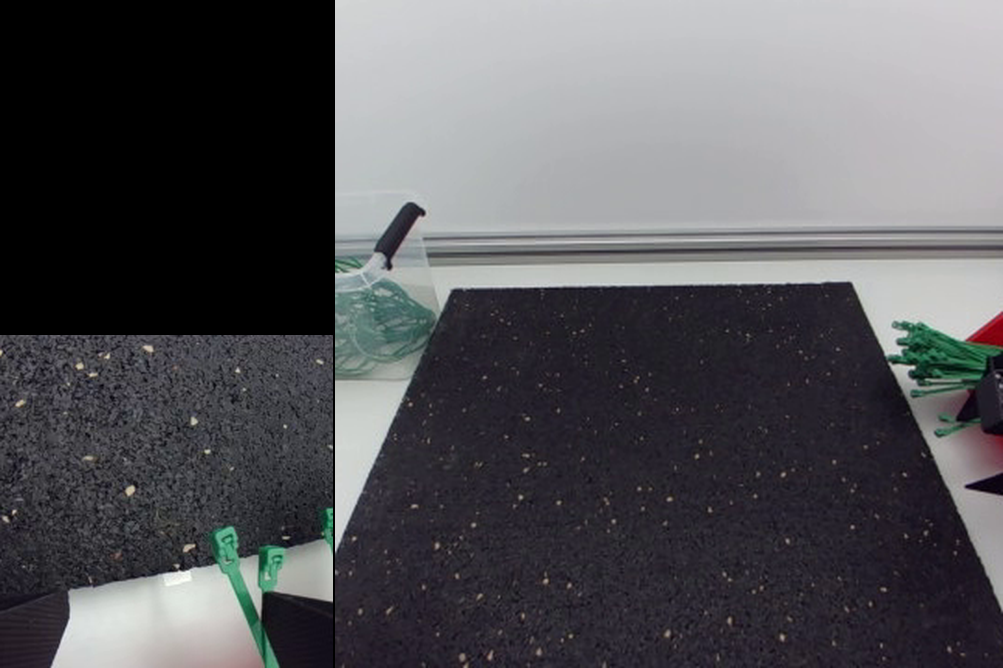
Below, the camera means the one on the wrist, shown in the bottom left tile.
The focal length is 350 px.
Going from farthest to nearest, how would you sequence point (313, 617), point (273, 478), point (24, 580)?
point (273, 478)
point (24, 580)
point (313, 617)

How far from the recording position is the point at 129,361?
161mm

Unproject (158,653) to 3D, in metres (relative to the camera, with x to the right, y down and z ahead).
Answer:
(-0.004, 0.077, 0.167)

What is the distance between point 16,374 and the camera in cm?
14.3

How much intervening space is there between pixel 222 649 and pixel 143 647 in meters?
0.045

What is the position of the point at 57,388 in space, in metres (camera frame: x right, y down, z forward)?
(-0.049, -0.051, 0.149)

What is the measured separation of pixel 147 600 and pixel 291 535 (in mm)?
85

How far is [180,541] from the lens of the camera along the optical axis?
0.536 ft

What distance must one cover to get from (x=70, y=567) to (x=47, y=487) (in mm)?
36

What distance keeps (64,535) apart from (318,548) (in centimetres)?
14.6

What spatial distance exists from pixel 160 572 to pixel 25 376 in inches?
4.32

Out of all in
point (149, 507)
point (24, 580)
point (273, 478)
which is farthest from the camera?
point (273, 478)

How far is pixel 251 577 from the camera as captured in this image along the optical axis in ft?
0.596

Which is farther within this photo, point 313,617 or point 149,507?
point 149,507

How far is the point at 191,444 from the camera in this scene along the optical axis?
0.168m

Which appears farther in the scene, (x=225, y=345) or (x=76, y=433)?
(x=225, y=345)

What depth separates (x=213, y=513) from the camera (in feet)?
0.556

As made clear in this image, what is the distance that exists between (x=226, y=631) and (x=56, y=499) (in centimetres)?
11.2

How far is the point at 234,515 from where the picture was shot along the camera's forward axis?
17.4 centimetres

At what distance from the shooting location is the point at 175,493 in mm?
164

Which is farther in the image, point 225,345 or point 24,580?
point 225,345

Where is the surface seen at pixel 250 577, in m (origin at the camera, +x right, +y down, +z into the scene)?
(0.045, 0.040, 0.181)

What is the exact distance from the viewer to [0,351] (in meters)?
0.141
